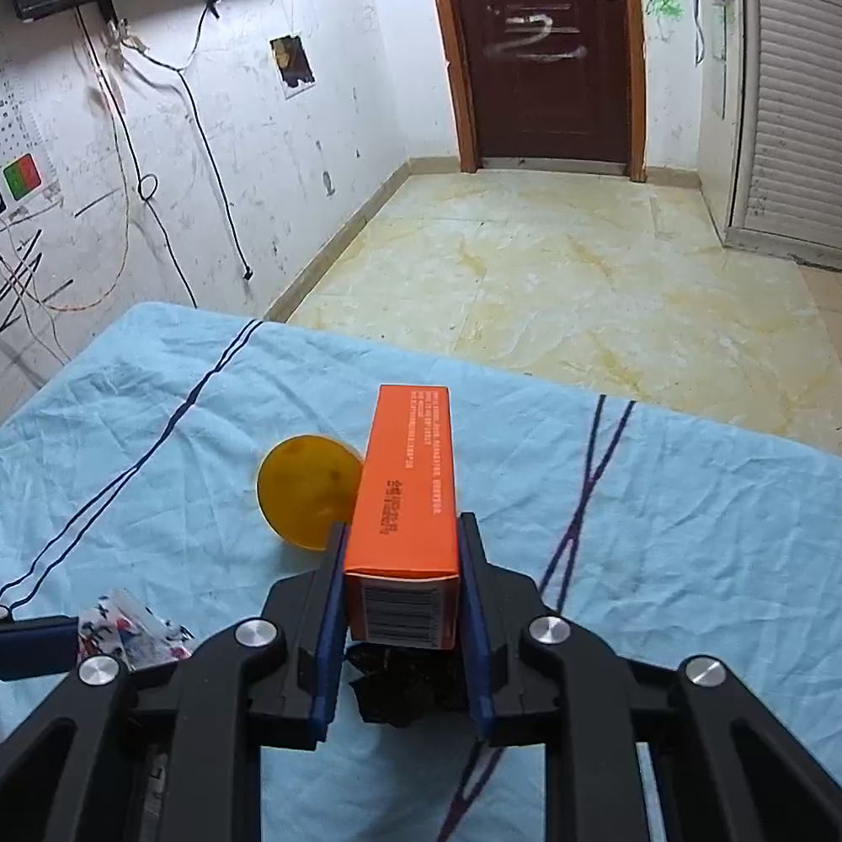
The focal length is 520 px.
How wide does the orange box at pixel (404, 526) measure in m? Answer: 0.023 m
